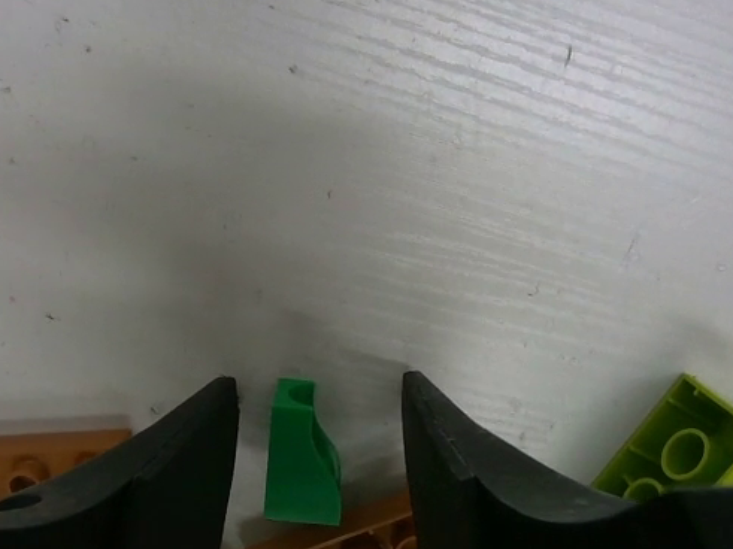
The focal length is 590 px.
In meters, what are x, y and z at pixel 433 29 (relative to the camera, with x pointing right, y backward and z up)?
(0.014, -0.131, 0.053)

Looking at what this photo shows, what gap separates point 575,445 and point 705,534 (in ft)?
0.438

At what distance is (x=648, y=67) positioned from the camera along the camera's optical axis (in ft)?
0.442

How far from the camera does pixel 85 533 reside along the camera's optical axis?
0.058m

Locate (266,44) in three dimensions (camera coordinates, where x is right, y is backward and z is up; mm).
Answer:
(-22, -130, 50)

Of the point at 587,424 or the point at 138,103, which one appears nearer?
the point at 138,103

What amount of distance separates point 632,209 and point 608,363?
0.039 metres

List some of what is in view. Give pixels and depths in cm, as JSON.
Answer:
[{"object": "sloped green brick", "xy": [303, 463], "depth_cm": 13.9}]

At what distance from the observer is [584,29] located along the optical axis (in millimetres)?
132

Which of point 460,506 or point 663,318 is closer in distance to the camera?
point 460,506

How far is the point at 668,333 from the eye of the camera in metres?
0.150

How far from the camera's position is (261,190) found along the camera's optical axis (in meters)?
0.137

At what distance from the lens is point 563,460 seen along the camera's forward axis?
15.8 centimetres

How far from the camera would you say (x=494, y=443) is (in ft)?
0.313

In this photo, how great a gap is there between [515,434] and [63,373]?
0.389 feet

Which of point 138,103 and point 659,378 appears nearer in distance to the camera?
point 138,103

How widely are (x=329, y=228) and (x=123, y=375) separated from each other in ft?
0.212

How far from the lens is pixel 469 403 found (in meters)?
0.153
